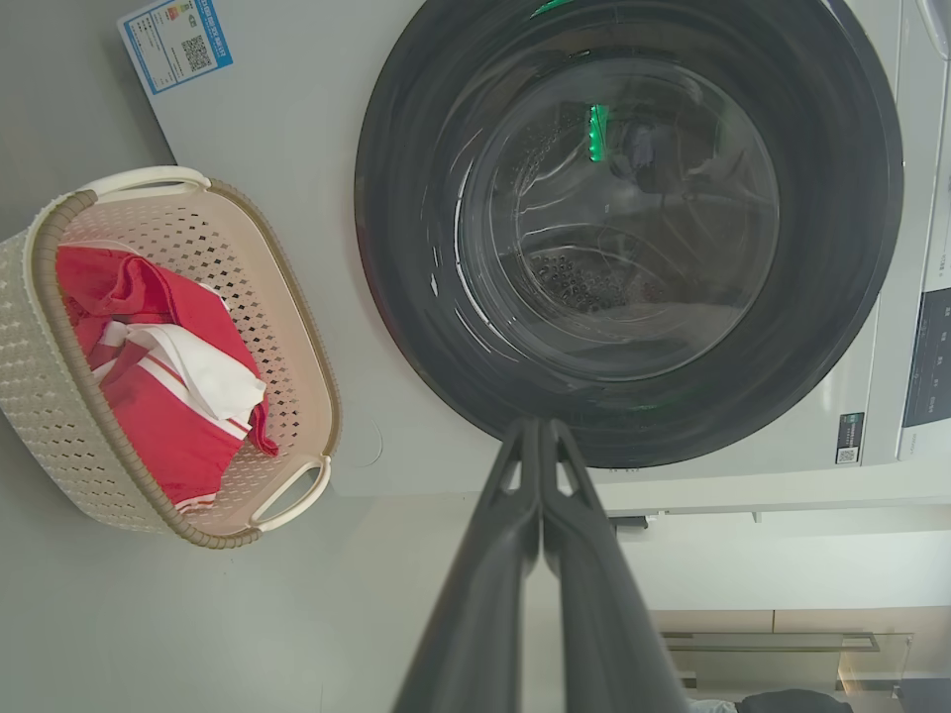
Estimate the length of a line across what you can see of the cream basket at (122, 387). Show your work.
Physical size ≈ 21.9 cm
Edge pixels: (24, 440), (298, 293)
Size in pixels = √((298 − 24)² + (440 − 293)²) = 311 px
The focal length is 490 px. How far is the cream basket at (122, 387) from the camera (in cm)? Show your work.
Depth = focal length × physical size / size in pixels = 490 × 21.9 / 311 = 34.5 cm
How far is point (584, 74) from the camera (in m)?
0.372
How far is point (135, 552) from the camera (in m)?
0.426
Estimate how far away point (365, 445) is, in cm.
58.3
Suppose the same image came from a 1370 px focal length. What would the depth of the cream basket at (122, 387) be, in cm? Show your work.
Depth = focal length × physical size / size in pixels = 1370 × 21.9 / 311 = 96.5 cm
